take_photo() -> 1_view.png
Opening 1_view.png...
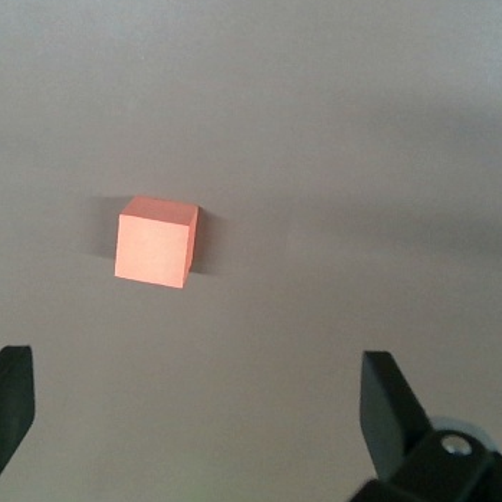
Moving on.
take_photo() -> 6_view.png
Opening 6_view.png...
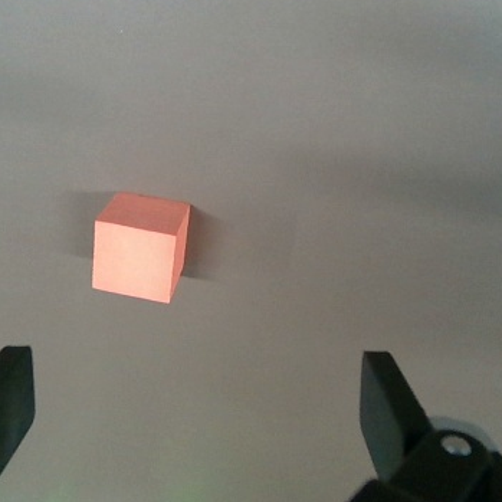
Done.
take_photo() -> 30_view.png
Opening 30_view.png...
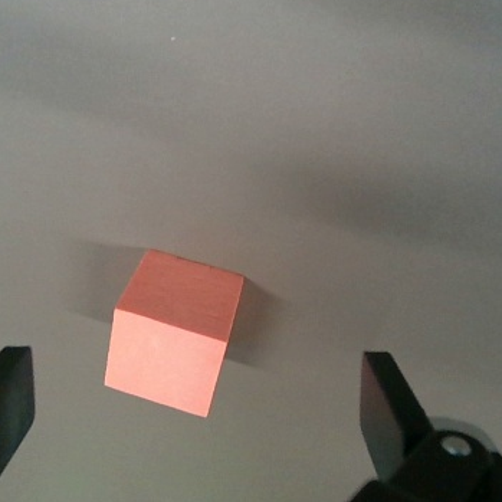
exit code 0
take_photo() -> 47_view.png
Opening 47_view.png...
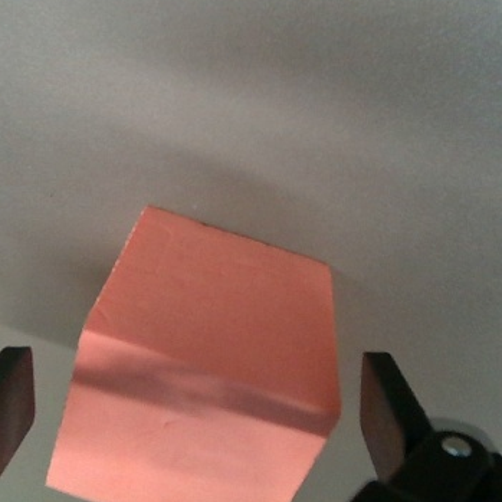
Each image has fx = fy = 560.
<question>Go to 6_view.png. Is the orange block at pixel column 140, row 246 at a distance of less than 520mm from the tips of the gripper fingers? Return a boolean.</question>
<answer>true</answer>
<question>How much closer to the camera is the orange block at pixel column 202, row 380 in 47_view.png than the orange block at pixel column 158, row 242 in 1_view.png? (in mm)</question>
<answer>361mm</answer>
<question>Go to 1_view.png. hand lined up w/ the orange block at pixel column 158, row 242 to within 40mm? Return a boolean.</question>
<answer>false</answer>
